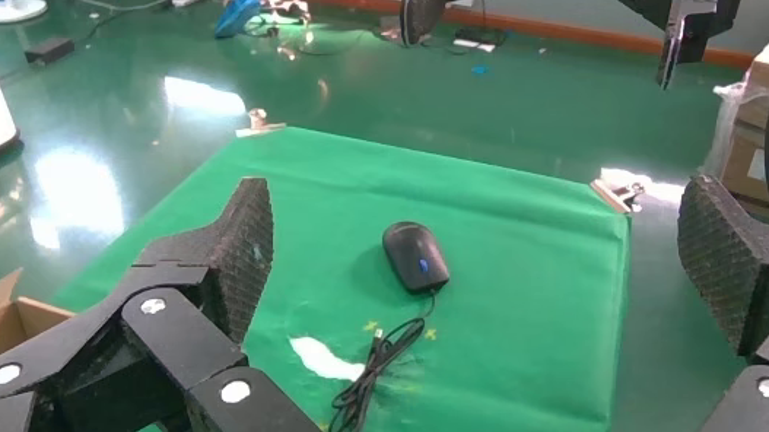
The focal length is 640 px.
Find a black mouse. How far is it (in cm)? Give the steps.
Location: (415, 254)
Edges: (397, 221), (432, 292)
Apparent span = √((432 − 397)² + (292 − 221)²) = 79 px
Real span ≈ 9.1 cm
Distance from the camera = focal length × real span / apparent span = 640 × 9.1 / 79 = 73.7 cm
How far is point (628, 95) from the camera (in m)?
2.929
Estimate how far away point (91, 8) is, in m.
3.641
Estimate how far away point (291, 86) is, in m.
2.907
